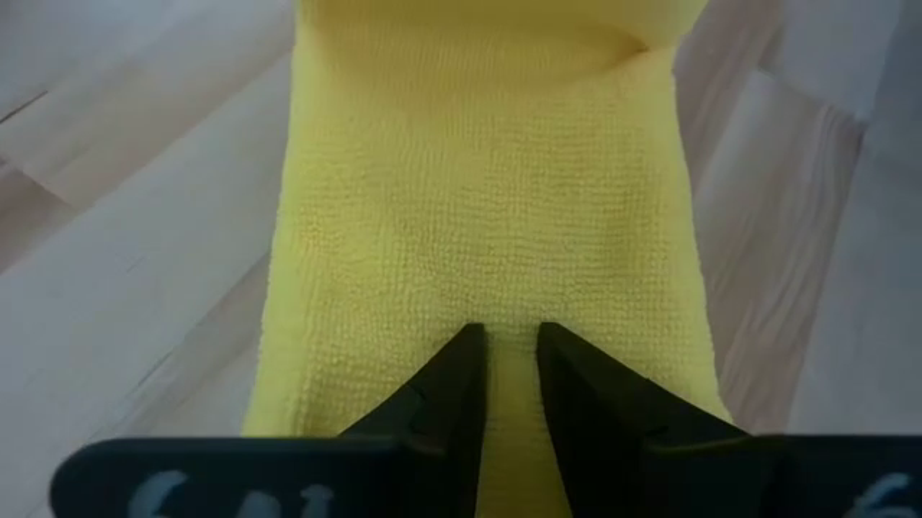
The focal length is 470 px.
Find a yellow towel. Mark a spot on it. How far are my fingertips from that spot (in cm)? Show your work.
Where the fingertips would meet: at (508, 344), depth ≈ 11.0 cm
Yellow towel: at (484, 207), depth ≈ 12.1 cm
Forward = object depth - fingertip depth = 12.1 - 11.0 = 1.1 cm
Right of the fingertips ≈ -0.5 cm
Down from the fingertips ≈ -3.3 cm
Total distance = √(forward² + right² + down²) = √(1.1² + (-0.5)² + (-3.3)²) = 3.5 cm
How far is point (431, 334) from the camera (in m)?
0.108
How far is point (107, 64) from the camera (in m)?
0.130
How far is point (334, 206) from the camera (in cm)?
11.9
